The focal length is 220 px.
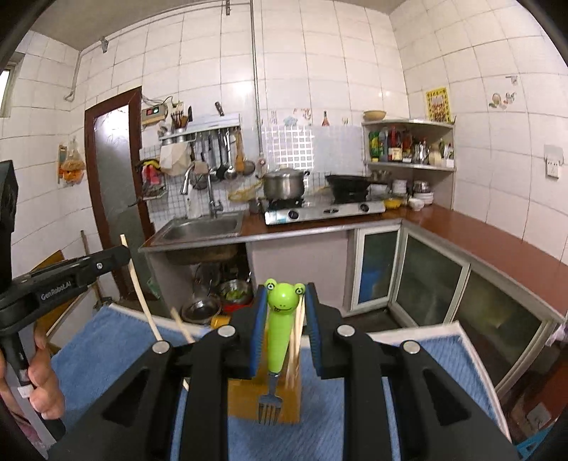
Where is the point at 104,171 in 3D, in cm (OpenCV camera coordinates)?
(-151.6, -52.5, 132.0)

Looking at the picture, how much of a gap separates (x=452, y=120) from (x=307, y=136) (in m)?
1.129

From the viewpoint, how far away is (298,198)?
1.241 metres

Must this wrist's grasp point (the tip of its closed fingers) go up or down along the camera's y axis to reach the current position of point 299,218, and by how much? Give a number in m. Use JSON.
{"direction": "up", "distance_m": 0.113}

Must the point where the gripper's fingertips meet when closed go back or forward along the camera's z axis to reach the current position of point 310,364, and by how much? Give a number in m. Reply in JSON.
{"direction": "forward", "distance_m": 0.235}

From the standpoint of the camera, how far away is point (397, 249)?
4.019 feet

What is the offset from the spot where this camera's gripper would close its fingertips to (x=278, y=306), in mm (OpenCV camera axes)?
(-4, 4, -13)

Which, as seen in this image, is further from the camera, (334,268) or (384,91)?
(384,91)

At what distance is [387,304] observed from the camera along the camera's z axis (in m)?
1.361

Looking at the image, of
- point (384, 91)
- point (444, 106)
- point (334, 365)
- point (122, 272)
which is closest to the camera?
point (334, 365)

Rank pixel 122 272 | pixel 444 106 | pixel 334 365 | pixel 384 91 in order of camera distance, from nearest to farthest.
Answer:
pixel 334 365 < pixel 444 106 < pixel 384 91 < pixel 122 272

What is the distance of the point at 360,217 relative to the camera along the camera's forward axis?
3.896ft

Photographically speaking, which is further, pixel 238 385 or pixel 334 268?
pixel 334 268

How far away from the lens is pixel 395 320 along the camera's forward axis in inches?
50.99

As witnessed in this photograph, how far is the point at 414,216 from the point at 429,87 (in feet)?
3.671

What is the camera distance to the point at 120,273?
1.629 metres

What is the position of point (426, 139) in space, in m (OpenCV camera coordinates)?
(1.110, -0.732, 1.324)

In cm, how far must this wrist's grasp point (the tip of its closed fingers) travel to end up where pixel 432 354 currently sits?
41.9

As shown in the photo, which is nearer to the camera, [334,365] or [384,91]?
[334,365]

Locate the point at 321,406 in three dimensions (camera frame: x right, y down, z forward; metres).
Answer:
(0.061, 0.287, 0.274)

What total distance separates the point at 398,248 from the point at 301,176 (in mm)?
733

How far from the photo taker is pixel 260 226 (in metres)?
1.180

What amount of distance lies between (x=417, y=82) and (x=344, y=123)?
83.9 centimetres

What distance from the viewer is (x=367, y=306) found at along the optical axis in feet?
4.406

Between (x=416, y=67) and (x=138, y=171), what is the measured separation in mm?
2376

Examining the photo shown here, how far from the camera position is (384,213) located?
4.098ft

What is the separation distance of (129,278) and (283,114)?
6.468ft
